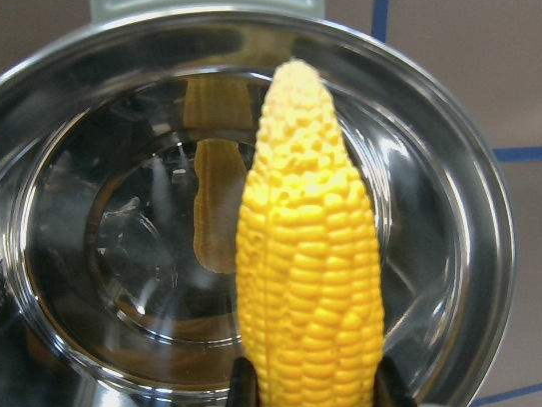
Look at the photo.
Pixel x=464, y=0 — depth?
0.285 m

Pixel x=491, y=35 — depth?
0.297 m

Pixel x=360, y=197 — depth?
0.127 m

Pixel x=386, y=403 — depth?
0.130 m

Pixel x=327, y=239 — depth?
0.125 m

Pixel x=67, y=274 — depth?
0.258 m

